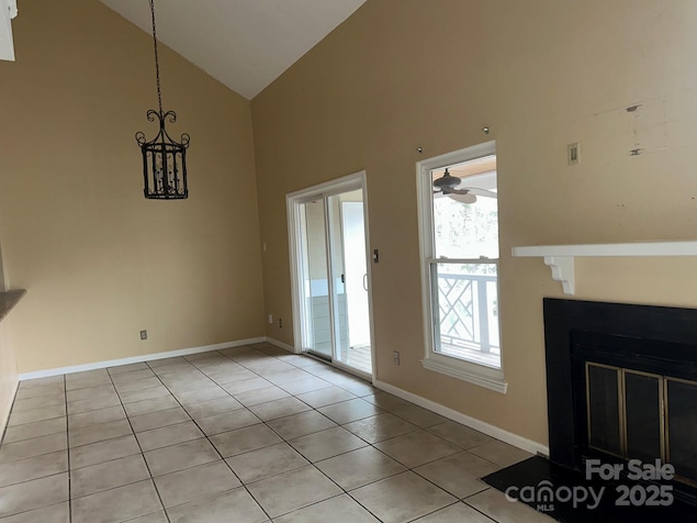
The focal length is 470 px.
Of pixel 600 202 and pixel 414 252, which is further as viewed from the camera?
pixel 414 252

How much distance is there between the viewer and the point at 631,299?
7.38 ft

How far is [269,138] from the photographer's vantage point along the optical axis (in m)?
5.78

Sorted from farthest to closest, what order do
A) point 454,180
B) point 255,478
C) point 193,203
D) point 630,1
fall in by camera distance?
point 193,203 → point 454,180 → point 255,478 → point 630,1

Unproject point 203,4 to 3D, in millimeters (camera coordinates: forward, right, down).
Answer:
(4496, -1399, -2475)

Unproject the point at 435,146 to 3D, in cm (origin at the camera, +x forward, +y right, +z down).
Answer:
(329, 61, -81)

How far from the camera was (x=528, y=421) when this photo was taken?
2.80 metres

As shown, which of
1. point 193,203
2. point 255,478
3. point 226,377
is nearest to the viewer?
point 255,478

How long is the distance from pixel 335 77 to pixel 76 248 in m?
3.44

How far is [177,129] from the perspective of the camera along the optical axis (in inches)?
225

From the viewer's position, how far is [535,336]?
2.73 meters

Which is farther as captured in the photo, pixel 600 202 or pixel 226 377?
pixel 226 377

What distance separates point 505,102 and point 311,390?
2.83 meters

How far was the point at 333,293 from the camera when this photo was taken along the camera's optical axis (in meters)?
4.97

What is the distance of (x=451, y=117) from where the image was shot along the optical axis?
314 cm

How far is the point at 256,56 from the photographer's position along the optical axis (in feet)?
16.8

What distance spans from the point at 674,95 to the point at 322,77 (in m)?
3.24

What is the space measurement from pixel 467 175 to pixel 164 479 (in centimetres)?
271

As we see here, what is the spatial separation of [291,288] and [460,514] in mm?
3712

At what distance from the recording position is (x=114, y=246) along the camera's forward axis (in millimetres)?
5426

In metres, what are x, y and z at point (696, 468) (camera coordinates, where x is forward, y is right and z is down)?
(2.12, 1.57, 0.94)

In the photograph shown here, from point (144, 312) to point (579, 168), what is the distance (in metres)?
4.98
